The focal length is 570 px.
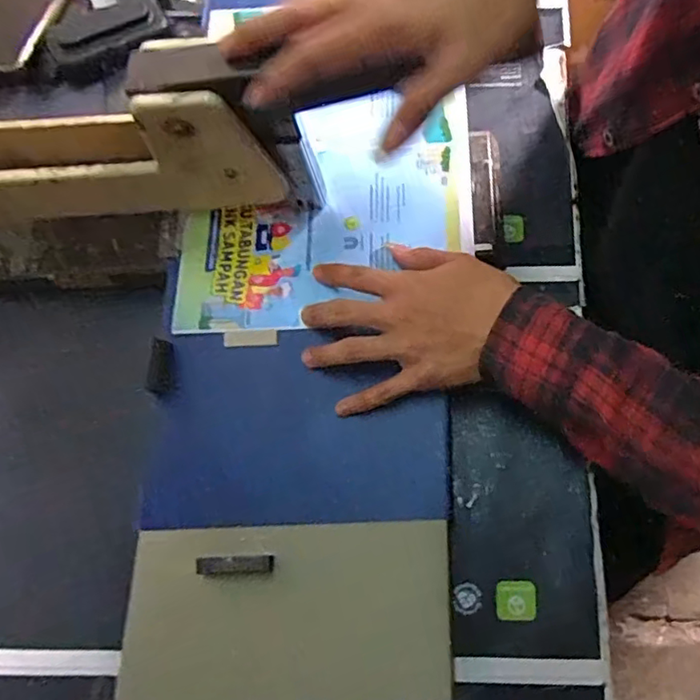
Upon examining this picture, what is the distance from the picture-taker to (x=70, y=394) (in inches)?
18.85

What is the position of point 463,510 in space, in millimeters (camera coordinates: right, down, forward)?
(83, 113, 392)

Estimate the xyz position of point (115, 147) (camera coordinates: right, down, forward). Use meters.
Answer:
(-0.156, -0.142, 0.447)

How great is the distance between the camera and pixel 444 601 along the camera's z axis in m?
0.370

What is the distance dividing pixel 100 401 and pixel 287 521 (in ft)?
0.567

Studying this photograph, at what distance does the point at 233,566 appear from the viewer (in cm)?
38.7

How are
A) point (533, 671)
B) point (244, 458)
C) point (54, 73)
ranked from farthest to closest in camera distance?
point (54, 73) → point (244, 458) → point (533, 671)

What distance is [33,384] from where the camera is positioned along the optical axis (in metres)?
0.495

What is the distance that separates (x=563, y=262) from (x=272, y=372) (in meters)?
0.238

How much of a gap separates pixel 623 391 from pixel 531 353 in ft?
0.190

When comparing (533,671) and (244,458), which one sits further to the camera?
(244,458)

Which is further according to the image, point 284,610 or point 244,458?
point 244,458

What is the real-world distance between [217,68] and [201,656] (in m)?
0.345

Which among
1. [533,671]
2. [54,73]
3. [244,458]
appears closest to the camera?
[533,671]

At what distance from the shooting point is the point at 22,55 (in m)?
0.585

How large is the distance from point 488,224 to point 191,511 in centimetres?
29.6

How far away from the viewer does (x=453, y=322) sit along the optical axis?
36.4 cm

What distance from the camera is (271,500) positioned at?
402 mm

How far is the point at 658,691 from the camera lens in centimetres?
96.1

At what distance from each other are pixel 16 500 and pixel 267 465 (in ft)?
0.640

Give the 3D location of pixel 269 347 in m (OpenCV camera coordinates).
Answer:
(-0.052, -0.002, 0.438)

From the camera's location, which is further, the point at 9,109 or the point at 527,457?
the point at 9,109

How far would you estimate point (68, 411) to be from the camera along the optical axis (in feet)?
1.566
